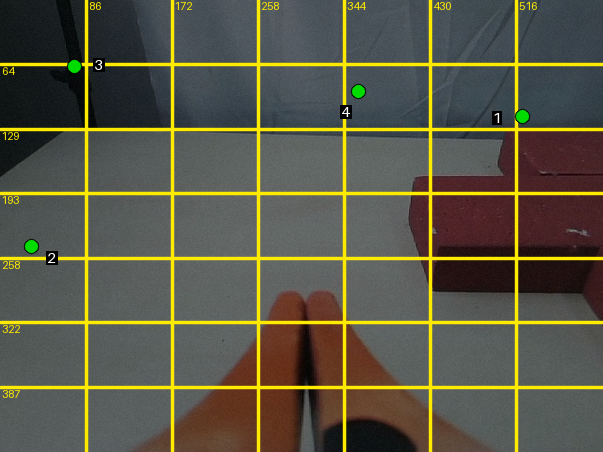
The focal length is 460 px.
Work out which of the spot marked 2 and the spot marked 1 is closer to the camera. spot marked 2
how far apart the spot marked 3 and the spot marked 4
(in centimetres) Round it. 44
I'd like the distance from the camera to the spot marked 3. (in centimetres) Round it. 72
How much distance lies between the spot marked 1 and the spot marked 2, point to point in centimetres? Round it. 63
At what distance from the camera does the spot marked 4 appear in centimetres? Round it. 68
